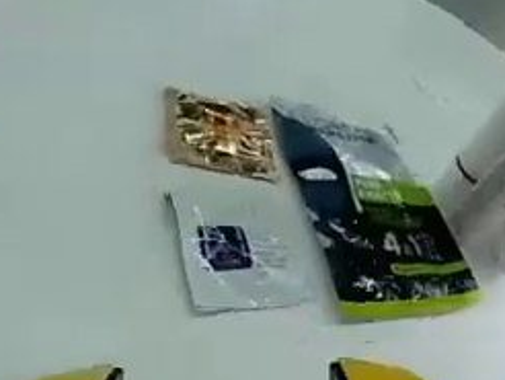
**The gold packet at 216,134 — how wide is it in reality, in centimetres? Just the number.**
6.2

